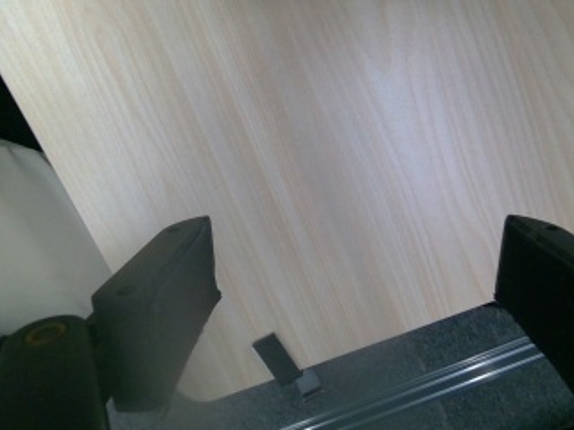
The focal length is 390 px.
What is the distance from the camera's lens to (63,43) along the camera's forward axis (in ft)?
0.88

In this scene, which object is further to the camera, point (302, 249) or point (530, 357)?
point (530, 357)

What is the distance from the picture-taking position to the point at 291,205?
0.28 metres

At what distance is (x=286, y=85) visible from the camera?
0.26m

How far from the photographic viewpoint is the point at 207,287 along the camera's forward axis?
3.77 inches

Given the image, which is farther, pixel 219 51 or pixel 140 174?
pixel 140 174

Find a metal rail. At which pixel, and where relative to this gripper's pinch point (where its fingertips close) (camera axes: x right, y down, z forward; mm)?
[443, 377], offset (427, 455, 957)

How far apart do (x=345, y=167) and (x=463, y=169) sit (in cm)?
8.5

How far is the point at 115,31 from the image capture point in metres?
0.26

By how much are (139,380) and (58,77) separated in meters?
0.27

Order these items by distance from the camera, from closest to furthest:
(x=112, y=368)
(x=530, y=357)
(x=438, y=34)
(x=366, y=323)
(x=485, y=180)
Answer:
(x=112, y=368) < (x=438, y=34) < (x=485, y=180) < (x=366, y=323) < (x=530, y=357)

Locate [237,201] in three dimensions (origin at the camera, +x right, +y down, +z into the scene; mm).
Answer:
(-35, -10, 286)

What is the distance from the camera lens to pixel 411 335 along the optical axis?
104.6cm

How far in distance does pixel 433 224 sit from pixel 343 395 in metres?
0.98

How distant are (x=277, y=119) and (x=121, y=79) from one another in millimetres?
107

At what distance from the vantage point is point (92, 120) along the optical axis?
0.911 feet

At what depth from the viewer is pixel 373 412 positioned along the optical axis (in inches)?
43.93

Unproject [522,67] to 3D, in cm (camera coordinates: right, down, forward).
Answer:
(16.0, -10.0, 24.9)
